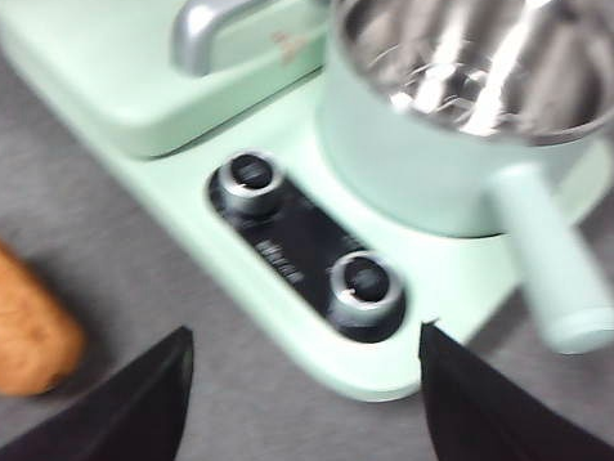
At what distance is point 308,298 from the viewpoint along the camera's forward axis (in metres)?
0.299

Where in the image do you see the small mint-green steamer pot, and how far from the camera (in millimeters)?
(469, 92), 359 millimeters

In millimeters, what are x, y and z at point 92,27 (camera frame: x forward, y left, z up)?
(344, 129, 122)

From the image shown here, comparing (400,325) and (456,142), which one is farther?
(400,325)

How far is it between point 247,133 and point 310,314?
0.126 m

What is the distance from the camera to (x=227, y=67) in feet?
1.107

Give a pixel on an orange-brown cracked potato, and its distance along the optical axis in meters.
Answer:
(3,313), 0.286 meters

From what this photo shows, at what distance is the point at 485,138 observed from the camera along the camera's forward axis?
0.851 feet

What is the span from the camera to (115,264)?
1.182 ft

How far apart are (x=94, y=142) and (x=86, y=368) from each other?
133 mm

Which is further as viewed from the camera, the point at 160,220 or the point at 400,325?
the point at 160,220

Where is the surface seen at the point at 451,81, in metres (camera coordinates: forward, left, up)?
(0.359, -0.090, 0.093)

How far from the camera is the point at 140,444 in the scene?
0.094 m

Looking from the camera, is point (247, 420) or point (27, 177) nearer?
point (247, 420)

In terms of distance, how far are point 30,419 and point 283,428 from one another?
0.432ft

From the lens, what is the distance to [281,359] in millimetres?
338

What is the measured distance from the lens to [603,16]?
30.6 centimetres

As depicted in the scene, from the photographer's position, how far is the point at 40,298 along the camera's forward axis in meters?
0.297

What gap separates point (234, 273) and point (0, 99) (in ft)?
0.826
